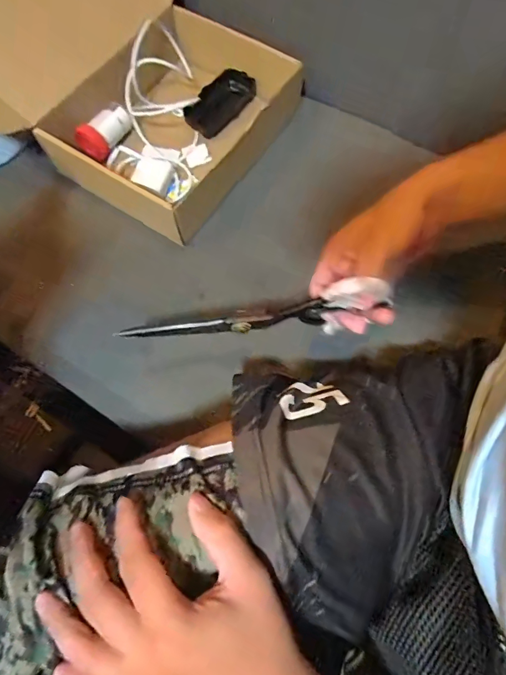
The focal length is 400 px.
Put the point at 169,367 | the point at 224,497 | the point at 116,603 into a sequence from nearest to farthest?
the point at 116,603, the point at 224,497, the point at 169,367

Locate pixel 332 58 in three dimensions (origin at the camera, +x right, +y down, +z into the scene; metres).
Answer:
(0.121, -0.426, 0.611)

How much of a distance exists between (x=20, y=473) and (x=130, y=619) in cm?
24.9

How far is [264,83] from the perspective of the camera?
0.56 metres

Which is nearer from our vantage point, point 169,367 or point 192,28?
point 169,367

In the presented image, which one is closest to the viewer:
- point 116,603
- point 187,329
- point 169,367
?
point 116,603

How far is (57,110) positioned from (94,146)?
2.16 inches

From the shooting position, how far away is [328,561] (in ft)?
0.86

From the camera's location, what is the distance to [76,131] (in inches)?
20.11

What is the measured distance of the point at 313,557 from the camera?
0.26m

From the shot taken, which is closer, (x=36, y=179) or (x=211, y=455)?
(x=211, y=455)

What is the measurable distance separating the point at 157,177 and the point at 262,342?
247 mm

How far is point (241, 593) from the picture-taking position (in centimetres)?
23.2

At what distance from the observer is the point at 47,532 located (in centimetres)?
26.5

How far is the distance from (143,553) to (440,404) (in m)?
0.24

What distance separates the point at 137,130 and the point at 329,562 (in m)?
0.55

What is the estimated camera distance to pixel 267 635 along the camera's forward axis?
0.23m

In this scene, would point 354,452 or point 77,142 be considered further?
point 77,142

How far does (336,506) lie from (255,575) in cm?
7.0

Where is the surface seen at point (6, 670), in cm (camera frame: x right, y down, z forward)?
(-19.4, 26.2, 31.5)

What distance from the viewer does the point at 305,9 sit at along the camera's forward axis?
55.1 centimetres

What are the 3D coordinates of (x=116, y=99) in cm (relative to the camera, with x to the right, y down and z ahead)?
(-18.7, -32.4, 54.6)

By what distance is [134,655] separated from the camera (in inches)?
8.64
